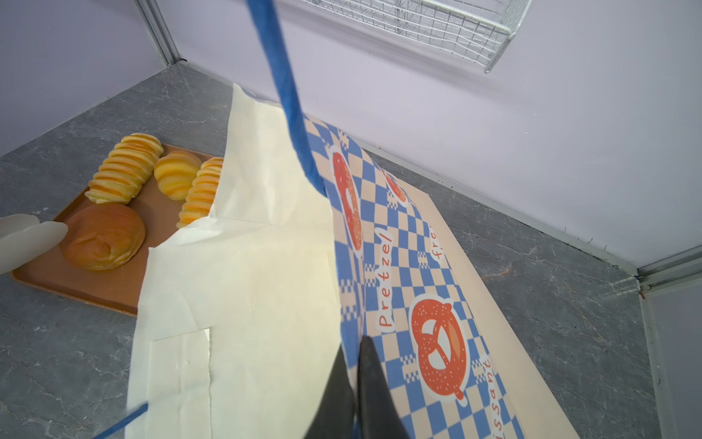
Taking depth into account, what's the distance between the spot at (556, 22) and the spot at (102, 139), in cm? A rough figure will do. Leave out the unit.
78

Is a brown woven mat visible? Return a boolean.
false

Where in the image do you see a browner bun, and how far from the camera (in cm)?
(102, 236), 34 cm

